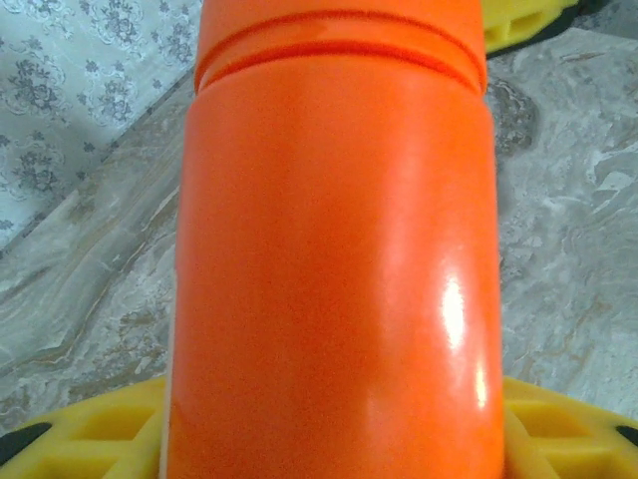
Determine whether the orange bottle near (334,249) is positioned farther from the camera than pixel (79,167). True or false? false
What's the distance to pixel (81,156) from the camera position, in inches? 17.2 inches
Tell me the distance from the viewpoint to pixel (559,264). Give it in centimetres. 33.4 centimetres
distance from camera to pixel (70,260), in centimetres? 38.4 centimetres
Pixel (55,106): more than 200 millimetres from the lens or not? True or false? true
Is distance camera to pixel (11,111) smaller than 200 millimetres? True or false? false
